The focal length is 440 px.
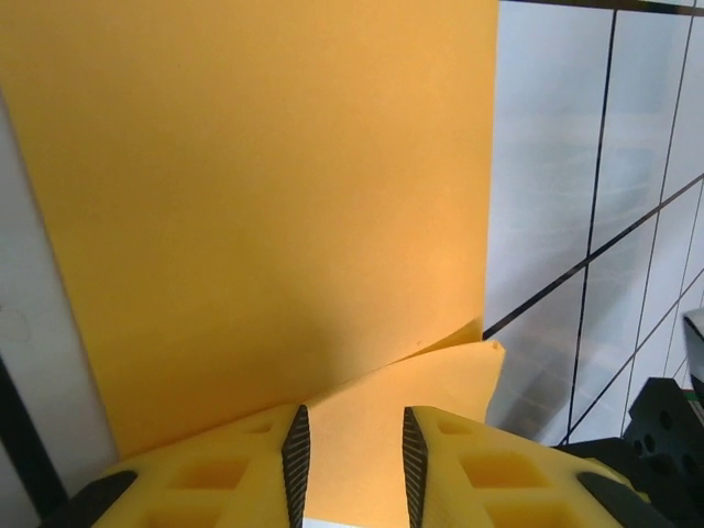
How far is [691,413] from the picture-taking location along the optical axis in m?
0.149

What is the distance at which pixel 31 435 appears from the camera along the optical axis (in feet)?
0.204

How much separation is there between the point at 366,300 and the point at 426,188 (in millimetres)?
32

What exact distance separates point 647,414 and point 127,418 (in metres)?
0.179

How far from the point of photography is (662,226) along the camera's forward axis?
0.265 metres

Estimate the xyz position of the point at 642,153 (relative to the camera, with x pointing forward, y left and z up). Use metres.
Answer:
(0.211, -0.143, 0.055)

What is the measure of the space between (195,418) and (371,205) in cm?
5.6

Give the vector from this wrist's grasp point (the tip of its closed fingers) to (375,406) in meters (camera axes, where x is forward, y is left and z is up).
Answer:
(0.017, -0.005, -0.002)

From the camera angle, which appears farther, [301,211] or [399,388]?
[399,388]

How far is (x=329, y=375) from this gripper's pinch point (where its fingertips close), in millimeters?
12

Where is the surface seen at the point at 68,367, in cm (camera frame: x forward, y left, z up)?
(6.4, 4.1, -1.5)

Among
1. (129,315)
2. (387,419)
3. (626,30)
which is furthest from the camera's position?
(626,30)

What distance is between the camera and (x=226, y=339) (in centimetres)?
8.0

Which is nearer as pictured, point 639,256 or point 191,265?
point 191,265

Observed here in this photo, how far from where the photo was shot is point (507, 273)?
5.74 inches

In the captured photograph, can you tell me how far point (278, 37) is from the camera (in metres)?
0.074

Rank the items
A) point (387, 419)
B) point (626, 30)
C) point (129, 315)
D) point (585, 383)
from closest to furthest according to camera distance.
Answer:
point (129, 315) → point (387, 419) → point (626, 30) → point (585, 383)

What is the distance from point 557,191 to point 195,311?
136mm

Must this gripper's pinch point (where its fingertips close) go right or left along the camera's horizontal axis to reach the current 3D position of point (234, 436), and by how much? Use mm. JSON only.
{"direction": "left", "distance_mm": 21}

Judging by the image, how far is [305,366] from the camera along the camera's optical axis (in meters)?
0.094

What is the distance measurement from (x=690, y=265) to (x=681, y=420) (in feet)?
0.865

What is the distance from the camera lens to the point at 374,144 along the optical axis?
93 mm

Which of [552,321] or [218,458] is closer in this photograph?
[218,458]

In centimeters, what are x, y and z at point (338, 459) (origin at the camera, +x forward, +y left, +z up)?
(10.7, 0.3, -4.7)

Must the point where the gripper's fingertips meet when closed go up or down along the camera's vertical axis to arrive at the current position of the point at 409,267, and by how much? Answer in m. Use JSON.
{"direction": "up", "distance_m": 0.034}

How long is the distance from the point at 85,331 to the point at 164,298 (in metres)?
0.012

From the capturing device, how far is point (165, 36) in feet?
0.204
